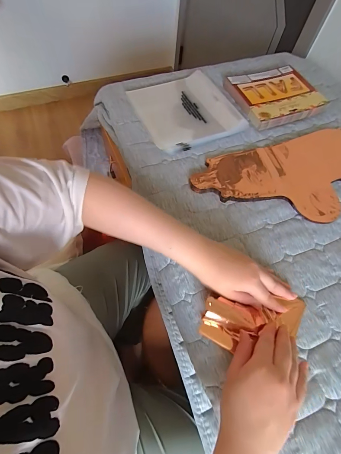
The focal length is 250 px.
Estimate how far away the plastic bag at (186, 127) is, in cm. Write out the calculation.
Edge pixels: (126, 92), (248, 126)
True size ≈ 28.6 cm
Apparent size = √((248 - 126)² + (126 - 92)²) = 127 px
Distance from the camera = focal length × true size / apparent size = 250 × 28.6 / 127 = 56.3 cm
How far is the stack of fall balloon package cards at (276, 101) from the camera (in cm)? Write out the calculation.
Edge pixels: (224, 81), (327, 102)
True size ≈ 26.0 cm
Apparent size = √((327 - 224)² + (102 - 81)²) = 105 px
Distance from the camera = focal length × true size / apparent size = 250 × 26.0 / 105 = 61.9 cm
